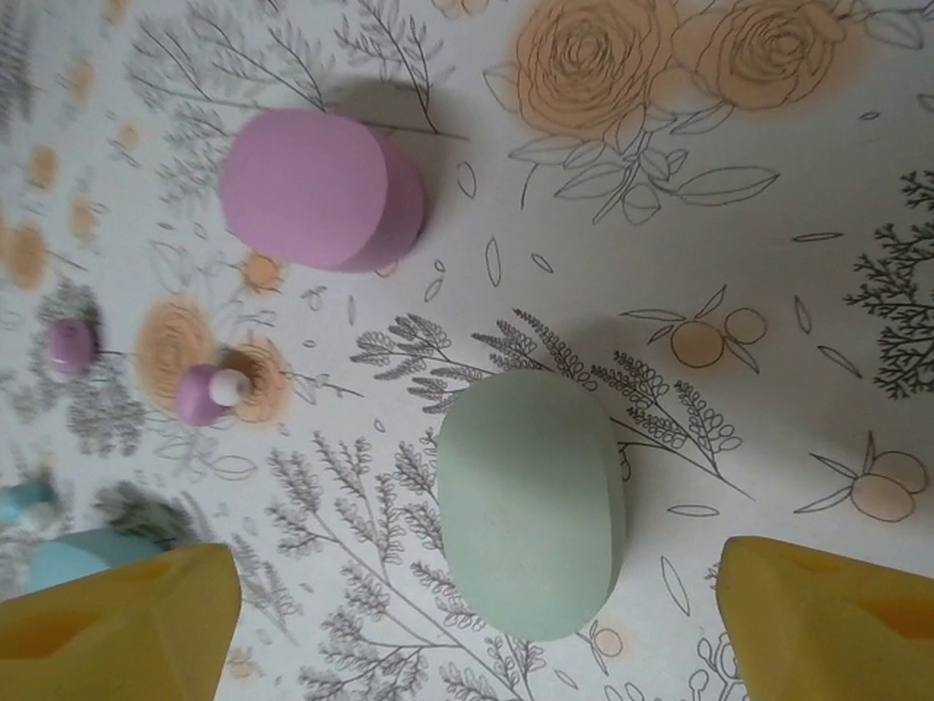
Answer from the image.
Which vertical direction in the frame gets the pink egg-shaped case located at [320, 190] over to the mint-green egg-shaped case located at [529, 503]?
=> down
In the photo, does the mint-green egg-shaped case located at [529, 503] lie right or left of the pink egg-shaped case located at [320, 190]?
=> right
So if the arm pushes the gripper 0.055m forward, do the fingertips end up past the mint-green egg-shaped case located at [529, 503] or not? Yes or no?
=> Yes
